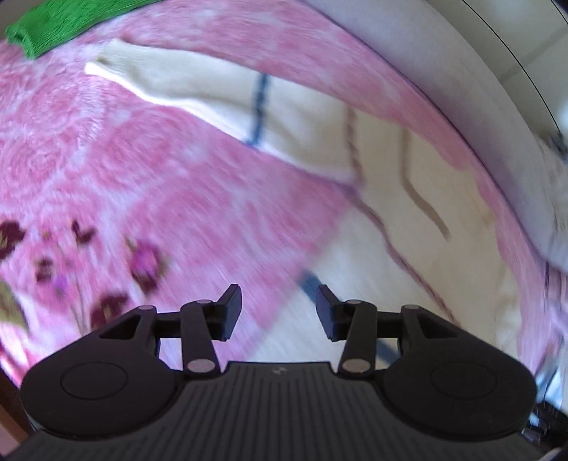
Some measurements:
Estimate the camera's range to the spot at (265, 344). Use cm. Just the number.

23.3

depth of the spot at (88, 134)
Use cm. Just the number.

22.0

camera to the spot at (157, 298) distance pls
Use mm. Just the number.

210

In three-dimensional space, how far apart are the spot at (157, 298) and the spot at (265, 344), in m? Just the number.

0.108

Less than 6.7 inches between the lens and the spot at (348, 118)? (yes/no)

no

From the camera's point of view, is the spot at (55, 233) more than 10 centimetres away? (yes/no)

yes

